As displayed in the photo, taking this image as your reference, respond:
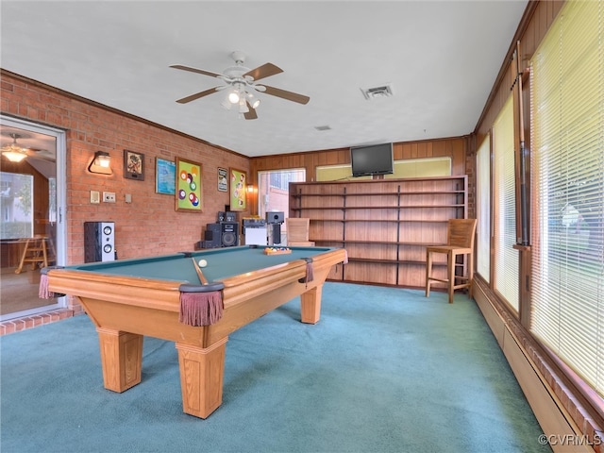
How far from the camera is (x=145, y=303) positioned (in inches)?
57.6

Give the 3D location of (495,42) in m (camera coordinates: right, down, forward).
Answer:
(1.61, -1.52, 2.50)

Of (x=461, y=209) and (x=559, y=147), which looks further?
(x=461, y=209)

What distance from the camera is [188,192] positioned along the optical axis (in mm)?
5270

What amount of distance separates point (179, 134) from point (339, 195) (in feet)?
9.94

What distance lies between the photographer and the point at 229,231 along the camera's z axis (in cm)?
590

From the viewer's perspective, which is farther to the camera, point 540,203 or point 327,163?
point 327,163

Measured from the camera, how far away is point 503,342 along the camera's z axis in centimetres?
247

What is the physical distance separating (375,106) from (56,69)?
11.4ft

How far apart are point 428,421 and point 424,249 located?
154 inches

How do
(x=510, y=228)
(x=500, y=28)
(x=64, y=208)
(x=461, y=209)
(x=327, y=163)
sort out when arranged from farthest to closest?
(x=327, y=163) > (x=461, y=209) > (x=64, y=208) > (x=510, y=228) > (x=500, y=28)

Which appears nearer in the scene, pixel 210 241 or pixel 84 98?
pixel 84 98

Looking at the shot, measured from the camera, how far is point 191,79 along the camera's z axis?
3.13m

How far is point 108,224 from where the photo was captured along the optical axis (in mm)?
3709

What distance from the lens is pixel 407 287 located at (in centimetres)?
511

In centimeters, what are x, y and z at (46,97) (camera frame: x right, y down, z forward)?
(-283, -143, 334)

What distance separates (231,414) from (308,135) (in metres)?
4.46

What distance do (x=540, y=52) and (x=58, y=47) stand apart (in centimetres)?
372

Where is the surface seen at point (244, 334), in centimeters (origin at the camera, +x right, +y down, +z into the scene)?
(-55, 104, 290)

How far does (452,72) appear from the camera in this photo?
3.02m

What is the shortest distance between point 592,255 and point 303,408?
62.9 inches

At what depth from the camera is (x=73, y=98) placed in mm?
3561

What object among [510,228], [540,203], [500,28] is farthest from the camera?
[510,228]
